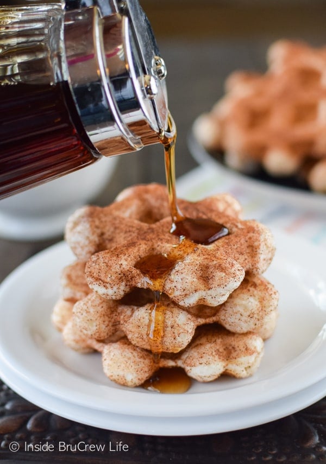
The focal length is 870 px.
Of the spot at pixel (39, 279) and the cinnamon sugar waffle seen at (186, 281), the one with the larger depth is the spot at pixel (39, 279).
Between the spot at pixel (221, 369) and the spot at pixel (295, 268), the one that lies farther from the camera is the spot at pixel (295, 268).
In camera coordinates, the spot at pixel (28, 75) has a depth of 35.8 centimetres.
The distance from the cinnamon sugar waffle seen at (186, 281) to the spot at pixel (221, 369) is 4.3 centimetres.
